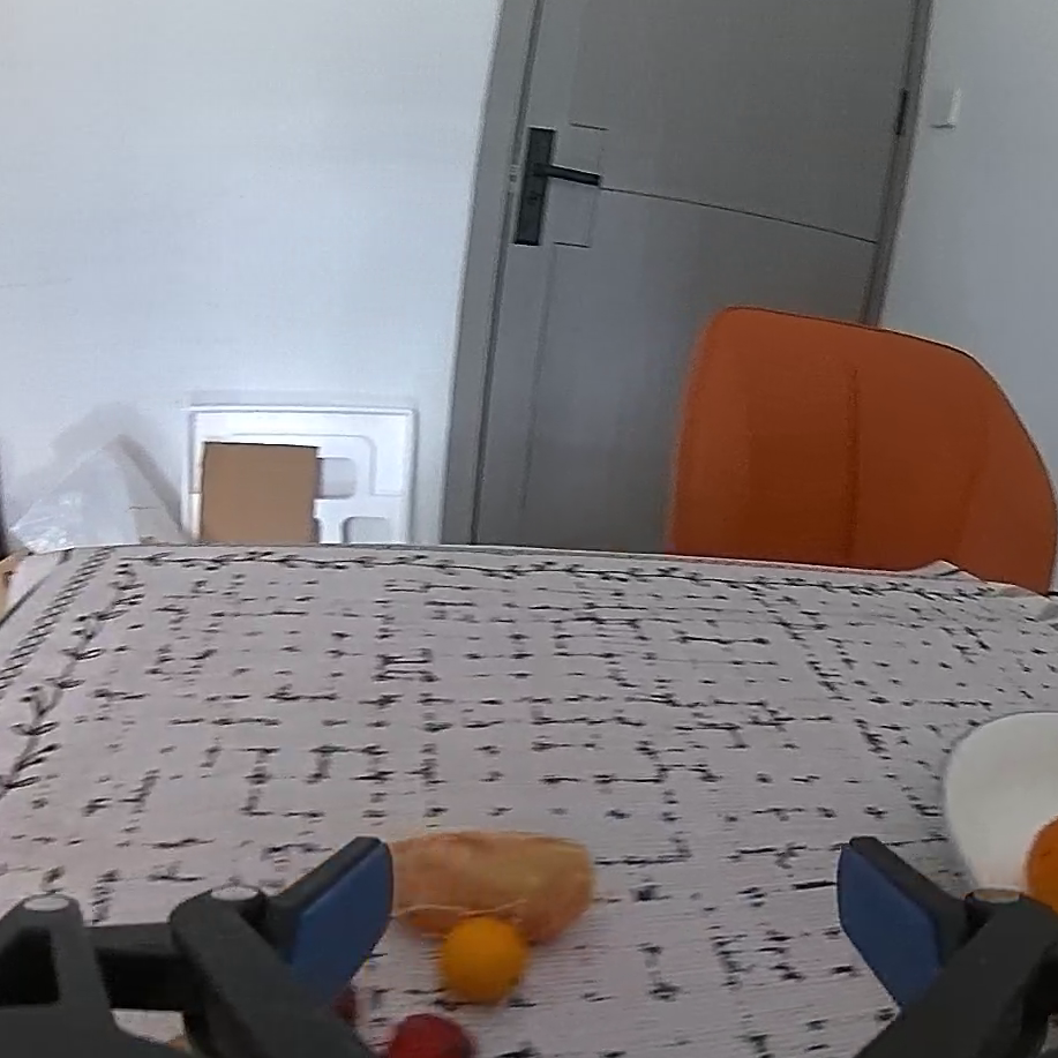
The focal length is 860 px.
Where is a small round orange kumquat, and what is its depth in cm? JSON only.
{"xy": [485, 957], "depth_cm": 22.8}
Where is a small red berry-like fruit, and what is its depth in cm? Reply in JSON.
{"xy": [429, 1049], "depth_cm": 19.5}
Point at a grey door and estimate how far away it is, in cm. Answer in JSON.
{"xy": [698, 201], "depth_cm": 153.9}
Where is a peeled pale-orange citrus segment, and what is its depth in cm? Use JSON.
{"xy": [496, 882], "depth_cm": 24.5}
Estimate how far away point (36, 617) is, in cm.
37.5
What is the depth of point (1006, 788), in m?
0.328
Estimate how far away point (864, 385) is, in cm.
85.1
